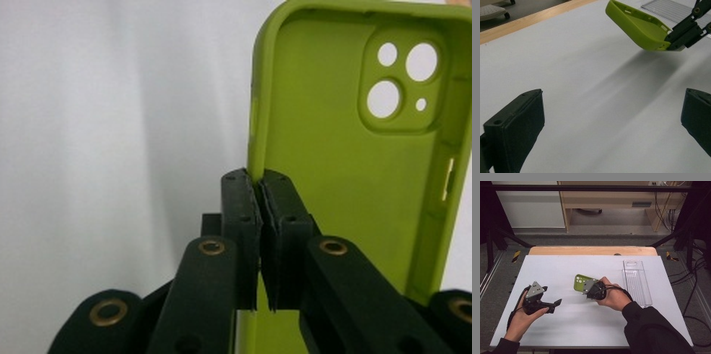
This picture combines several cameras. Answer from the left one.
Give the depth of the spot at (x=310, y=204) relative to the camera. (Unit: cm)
10.7 cm
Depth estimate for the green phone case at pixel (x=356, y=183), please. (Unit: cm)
10.5 cm
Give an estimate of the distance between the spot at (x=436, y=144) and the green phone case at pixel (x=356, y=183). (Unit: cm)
2.8 cm
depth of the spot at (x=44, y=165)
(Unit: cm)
14.5 cm
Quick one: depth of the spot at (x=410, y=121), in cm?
10.1 cm
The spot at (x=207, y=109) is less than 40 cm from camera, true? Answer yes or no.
yes
